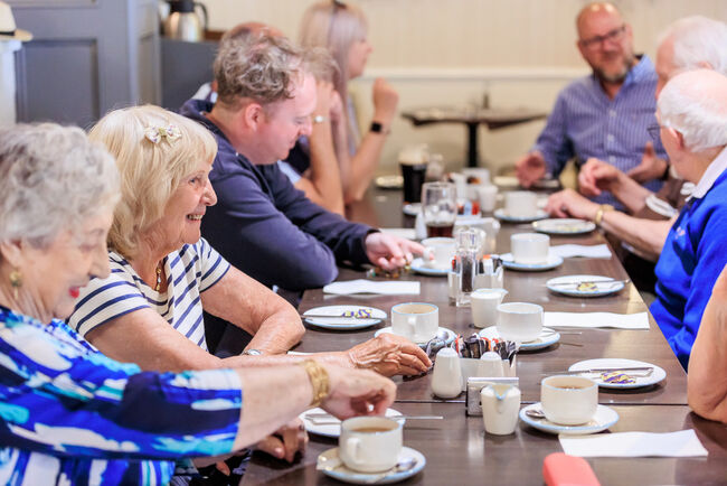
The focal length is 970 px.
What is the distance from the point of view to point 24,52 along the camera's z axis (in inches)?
158

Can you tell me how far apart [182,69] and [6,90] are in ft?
4.09

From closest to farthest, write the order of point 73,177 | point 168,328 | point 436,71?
1. point 73,177
2. point 168,328
3. point 436,71

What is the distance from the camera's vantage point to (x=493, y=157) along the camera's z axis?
6.92 m

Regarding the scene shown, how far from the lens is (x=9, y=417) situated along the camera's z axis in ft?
3.99

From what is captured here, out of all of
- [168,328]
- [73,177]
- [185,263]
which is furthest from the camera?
[185,263]

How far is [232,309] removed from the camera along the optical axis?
2.28 metres

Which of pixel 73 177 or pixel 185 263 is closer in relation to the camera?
pixel 73 177

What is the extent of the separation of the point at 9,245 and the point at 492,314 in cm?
115

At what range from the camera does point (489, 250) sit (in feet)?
9.87

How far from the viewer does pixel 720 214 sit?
7.33ft

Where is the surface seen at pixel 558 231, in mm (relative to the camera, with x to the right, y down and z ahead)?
(650, -39, 3242)

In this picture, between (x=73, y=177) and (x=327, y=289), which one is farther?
(x=327, y=289)

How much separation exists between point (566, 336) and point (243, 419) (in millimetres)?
1000

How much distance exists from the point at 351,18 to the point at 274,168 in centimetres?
144

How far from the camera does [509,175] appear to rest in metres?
6.52

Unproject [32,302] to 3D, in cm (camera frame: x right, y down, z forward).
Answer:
(-44, 8, 129)

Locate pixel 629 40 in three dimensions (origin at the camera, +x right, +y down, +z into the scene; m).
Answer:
(1.27, -0.96, 4.65)

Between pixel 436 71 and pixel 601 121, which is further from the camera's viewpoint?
pixel 436 71

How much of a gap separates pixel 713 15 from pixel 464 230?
185 inches

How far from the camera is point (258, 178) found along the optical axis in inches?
110

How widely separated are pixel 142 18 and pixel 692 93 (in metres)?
2.70

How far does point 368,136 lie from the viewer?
4.27m
